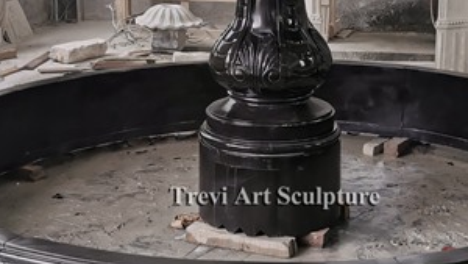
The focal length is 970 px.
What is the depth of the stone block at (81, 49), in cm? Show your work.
Edge pixels: (49, 56), (107, 46)
Real size ~ 43.1 cm
Size in the image = sqrt((107 - 49)**2 + (56 - 46)**2) = 59 px
Distance = focal length * real size / size in the image = 970 * 43.1 / 59 = 708.6 cm
